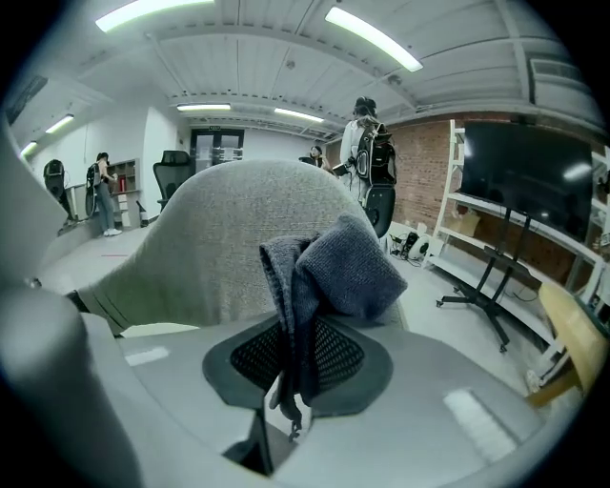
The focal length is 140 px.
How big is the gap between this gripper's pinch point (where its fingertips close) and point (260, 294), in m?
0.074

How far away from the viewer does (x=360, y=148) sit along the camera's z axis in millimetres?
892

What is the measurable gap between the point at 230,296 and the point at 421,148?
320.1 centimetres

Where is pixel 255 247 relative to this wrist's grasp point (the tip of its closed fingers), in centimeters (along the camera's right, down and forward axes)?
(-4.6, -4.4, 5.1)

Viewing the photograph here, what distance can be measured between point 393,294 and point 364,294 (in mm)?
16

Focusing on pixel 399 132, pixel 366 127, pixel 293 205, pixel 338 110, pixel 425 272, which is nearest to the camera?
pixel 293 205

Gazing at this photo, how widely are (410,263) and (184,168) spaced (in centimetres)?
303.6

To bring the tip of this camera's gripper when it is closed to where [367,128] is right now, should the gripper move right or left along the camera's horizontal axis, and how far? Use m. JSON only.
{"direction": "right", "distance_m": 0.467}

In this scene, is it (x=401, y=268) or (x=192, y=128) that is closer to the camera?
(x=401, y=268)

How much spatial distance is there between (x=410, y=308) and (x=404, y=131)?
3097mm

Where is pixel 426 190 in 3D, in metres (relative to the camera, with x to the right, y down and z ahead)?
(2.076, -0.833, 1.910)

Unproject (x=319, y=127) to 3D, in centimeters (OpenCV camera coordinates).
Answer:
(51.8, -342.7, 372.2)

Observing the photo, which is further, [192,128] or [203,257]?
[192,128]

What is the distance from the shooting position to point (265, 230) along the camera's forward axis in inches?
5.88

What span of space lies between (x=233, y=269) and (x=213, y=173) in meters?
0.131

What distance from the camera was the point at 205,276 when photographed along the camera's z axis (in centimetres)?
17.7

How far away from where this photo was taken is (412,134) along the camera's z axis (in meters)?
1.932

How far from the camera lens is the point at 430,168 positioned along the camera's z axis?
1.776 meters

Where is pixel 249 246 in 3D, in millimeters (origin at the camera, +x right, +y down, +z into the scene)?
(-62, 8, 160)

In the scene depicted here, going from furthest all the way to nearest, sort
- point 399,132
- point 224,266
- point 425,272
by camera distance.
point 399,132, point 425,272, point 224,266

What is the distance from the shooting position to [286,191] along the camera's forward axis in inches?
5.37

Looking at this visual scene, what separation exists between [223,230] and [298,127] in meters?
5.186

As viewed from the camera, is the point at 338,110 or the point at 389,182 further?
the point at 338,110

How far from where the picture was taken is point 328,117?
9.988 ft

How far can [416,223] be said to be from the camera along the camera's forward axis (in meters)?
2.165

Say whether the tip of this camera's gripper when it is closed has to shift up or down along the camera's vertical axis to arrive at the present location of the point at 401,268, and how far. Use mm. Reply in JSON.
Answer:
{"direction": "down", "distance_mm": 293}

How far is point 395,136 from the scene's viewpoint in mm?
2281
